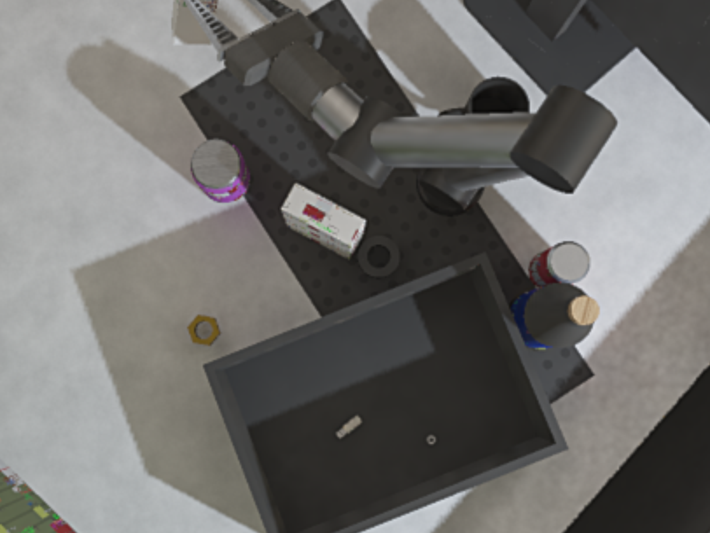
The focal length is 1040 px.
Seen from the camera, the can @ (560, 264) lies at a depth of one hundred twenty-nine centimetres.
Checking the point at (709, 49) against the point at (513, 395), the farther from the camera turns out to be the point at (513, 395).
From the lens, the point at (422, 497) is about one hundred twenty-eight centimetres away.
